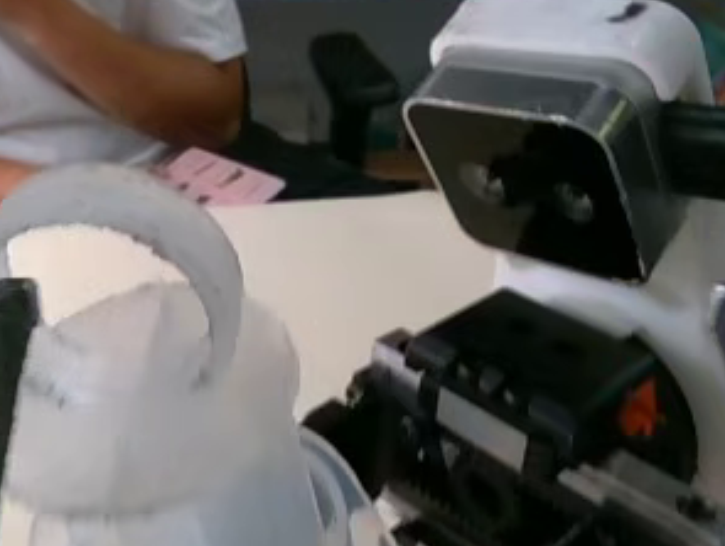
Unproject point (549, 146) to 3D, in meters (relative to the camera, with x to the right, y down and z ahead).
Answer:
(0.028, -0.019, 0.151)

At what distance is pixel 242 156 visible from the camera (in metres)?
1.03

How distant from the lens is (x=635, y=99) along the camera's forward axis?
5.75 inches

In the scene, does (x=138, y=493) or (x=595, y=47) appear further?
(x=595, y=47)

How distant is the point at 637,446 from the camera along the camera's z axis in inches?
6.74

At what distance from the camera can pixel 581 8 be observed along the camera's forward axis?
6.47 inches

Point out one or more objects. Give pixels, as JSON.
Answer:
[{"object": "plunger", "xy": [136, 293]}]

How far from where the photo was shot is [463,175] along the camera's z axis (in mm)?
174

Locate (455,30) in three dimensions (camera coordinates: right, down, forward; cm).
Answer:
(1.6, -4.3, 17.2)

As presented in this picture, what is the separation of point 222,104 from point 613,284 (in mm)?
835

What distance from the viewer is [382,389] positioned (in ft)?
0.61

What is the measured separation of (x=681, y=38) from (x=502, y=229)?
0.148 ft

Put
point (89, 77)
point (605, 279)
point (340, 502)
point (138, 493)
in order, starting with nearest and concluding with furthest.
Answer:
point (138, 493) → point (340, 502) → point (605, 279) → point (89, 77)

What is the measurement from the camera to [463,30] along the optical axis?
17.0 cm

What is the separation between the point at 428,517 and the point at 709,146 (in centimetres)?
8.6

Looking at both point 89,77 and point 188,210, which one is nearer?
point 188,210

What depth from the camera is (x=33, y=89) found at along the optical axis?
0.90m

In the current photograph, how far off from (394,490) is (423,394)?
2.7 cm
